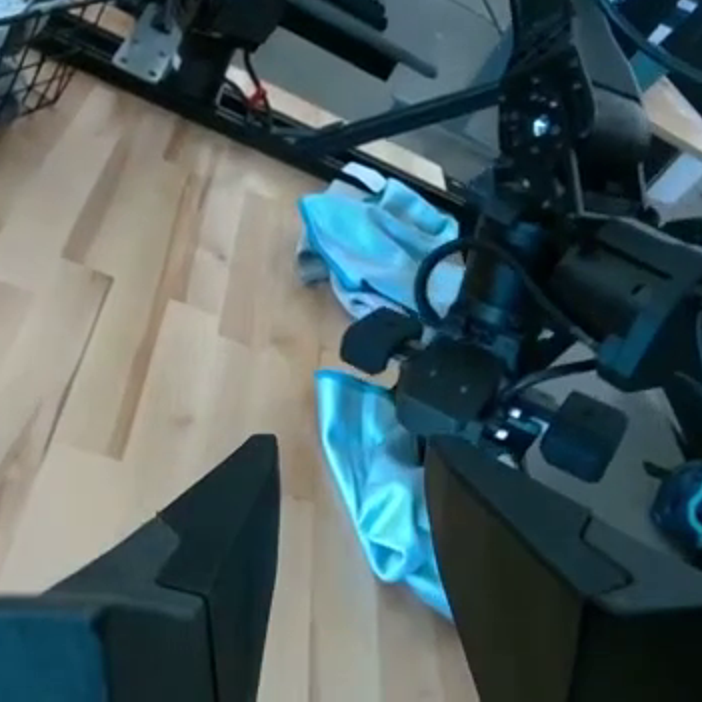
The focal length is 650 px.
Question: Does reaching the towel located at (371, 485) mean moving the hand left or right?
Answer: Right

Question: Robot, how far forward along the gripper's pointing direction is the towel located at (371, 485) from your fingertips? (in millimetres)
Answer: Approx. 276 mm

